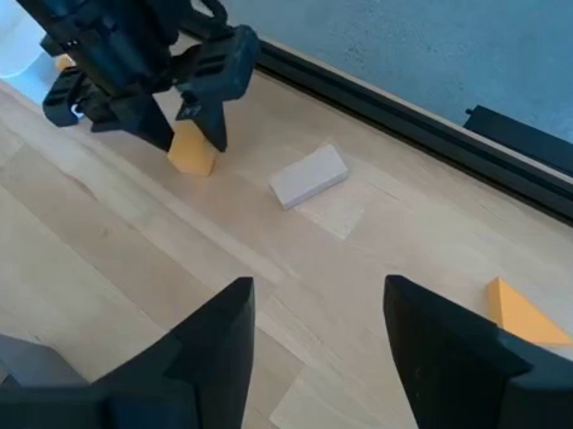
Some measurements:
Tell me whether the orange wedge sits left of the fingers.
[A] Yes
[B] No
[B]
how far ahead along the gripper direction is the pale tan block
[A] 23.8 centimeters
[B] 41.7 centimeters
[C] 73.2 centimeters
[A]
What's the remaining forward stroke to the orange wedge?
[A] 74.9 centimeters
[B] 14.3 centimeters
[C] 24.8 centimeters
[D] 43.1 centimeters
[B]
